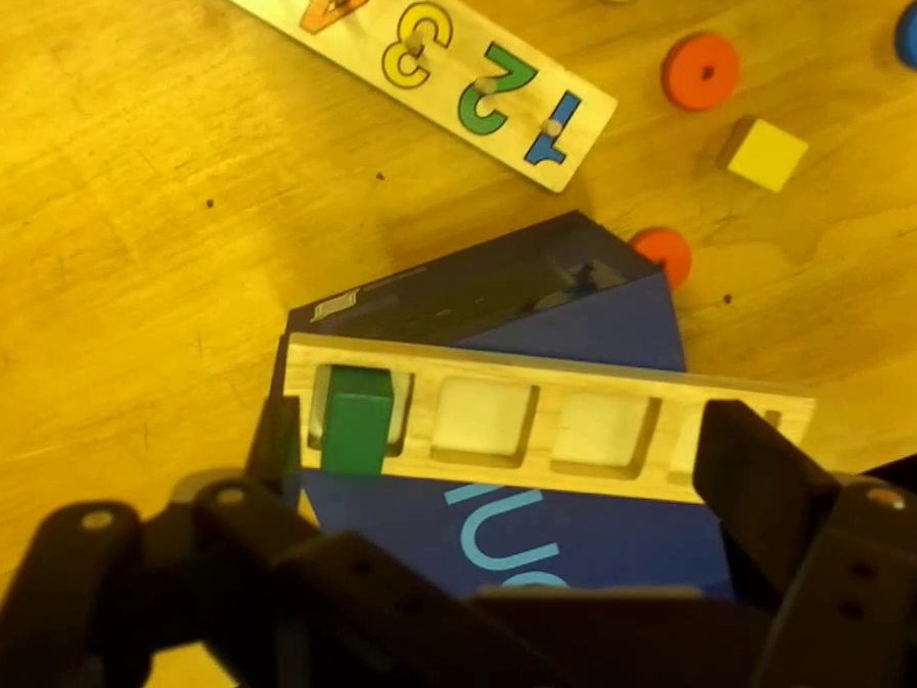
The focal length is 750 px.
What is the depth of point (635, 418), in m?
0.311
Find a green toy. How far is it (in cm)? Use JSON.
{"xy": [358, 427], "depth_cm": 28.2}
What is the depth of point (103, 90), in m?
0.379
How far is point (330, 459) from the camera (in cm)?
28.8
